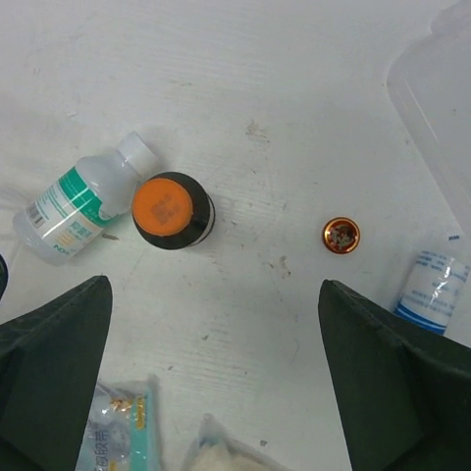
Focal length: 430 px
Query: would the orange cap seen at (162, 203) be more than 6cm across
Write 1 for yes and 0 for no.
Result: 0
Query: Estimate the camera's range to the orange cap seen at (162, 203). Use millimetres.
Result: 211
